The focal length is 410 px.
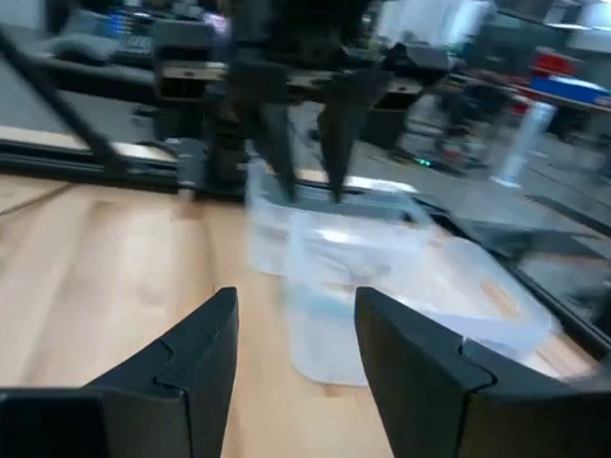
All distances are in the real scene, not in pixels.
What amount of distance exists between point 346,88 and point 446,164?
14.700ft

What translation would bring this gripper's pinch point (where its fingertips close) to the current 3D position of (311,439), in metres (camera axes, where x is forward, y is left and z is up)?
(0.164, -0.004, -0.121)

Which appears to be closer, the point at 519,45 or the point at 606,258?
the point at 606,258

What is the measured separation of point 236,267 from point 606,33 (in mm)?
5532

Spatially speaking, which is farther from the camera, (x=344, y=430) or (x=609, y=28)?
(x=609, y=28)

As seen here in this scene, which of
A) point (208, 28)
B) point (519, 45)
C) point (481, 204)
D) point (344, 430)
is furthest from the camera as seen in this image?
point (519, 45)

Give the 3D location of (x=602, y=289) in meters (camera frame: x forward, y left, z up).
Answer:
(2.782, -1.863, -0.382)

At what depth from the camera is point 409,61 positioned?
0.27 m

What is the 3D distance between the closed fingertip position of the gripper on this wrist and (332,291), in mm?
328

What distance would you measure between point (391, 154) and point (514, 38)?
1.53 meters

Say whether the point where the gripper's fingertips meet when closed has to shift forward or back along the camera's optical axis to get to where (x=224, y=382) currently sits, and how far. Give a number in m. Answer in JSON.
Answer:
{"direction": "back", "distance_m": 0.025}

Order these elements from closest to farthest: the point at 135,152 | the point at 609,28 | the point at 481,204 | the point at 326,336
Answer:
1. the point at 326,336
2. the point at 135,152
3. the point at 481,204
4. the point at 609,28

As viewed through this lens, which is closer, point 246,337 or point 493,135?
point 246,337

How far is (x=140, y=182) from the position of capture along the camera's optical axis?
52.0 cm

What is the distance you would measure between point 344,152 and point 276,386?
0.18 metres

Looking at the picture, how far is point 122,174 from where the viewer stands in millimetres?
509

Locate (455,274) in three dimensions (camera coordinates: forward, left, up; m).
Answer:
(0.464, -0.160, -0.049)

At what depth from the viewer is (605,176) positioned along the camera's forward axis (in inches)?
163.57

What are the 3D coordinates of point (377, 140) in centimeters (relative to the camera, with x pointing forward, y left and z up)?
(429.5, -71.6, 89.9)

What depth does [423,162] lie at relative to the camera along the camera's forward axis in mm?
4460

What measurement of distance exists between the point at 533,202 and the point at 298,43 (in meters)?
4.56

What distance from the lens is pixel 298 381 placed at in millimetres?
315

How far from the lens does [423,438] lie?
0.07 m

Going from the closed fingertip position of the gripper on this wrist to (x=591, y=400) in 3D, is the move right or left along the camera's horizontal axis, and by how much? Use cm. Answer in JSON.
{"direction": "right", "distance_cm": 2.9}

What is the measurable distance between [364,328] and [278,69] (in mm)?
175

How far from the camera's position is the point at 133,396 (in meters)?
0.04

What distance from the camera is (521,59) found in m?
4.15
